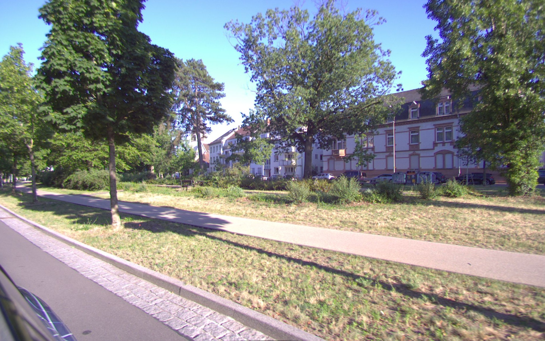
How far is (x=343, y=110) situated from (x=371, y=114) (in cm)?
511

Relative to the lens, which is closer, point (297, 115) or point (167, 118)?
point (167, 118)

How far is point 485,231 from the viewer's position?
21.1ft

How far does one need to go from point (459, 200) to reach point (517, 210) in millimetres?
2831

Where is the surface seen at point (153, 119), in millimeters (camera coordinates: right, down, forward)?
(-3020, -1289, 7481)

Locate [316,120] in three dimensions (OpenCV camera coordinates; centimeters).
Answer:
(578, -582, 3429)

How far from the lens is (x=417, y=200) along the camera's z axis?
449 inches

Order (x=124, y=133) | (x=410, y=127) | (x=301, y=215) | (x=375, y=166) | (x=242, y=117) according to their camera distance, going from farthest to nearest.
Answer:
(x=242, y=117) → (x=375, y=166) → (x=410, y=127) → (x=301, y=215) → (x=124, y=133)

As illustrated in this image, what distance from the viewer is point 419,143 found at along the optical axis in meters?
42.9

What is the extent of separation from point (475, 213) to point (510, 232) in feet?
7.18

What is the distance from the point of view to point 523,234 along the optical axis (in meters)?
6.10

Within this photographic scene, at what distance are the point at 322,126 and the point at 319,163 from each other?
32.7 meters

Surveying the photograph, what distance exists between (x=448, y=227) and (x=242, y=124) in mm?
51334

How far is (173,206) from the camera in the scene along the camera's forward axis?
44.7 feet

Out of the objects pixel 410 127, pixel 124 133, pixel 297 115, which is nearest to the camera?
pixel 124 133

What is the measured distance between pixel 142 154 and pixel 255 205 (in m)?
23.9

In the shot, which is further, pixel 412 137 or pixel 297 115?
pixel 412 137

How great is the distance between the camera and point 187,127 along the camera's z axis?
5191 centimetres

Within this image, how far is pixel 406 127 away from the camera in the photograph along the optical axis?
4436 centimetres

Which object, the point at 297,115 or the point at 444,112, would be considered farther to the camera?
the point at 444,112

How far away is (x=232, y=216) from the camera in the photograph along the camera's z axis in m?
10.5

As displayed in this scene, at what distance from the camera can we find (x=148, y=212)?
11383 mm

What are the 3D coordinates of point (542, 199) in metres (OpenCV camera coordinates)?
(11.13, 1.19, 11.49)
